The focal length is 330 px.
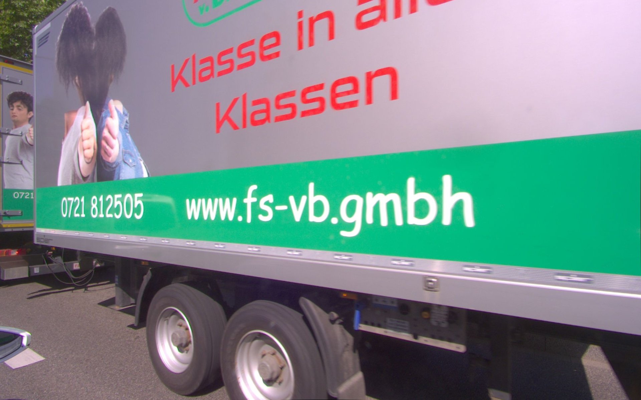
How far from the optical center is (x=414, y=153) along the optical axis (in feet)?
4.55

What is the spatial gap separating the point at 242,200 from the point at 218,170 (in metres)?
0.31

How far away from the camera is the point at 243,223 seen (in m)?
2.12

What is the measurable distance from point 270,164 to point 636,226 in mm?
1634

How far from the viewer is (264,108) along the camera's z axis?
1996 millimetres

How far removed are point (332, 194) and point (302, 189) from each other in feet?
0.54

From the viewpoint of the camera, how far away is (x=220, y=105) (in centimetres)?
225

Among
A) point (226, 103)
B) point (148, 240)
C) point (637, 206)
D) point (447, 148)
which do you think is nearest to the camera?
point (637, 206)

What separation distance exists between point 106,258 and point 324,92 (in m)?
5.90

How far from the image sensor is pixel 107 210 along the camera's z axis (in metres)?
5.93

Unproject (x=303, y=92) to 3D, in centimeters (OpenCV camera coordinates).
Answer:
(-9, -55, 165)

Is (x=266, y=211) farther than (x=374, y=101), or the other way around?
(x=266, y=211)

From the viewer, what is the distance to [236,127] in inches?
84.3

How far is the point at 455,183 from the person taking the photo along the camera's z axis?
49.1 inches

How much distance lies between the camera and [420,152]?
1.36 metres

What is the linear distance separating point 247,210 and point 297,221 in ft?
1.30

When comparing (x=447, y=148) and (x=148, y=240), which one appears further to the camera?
(x=148, y=240)

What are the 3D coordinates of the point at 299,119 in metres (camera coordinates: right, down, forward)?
(-0.11, -0.43, 1.70)

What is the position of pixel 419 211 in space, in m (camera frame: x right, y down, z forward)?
(0.43, 0.02, 1.42)

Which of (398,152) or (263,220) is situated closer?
(398,152)

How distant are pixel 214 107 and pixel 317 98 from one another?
3.18ft

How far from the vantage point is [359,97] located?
1.52m

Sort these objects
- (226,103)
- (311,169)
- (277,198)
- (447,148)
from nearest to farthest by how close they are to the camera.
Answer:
(447,148), (311,169), (277,198), (226,103)
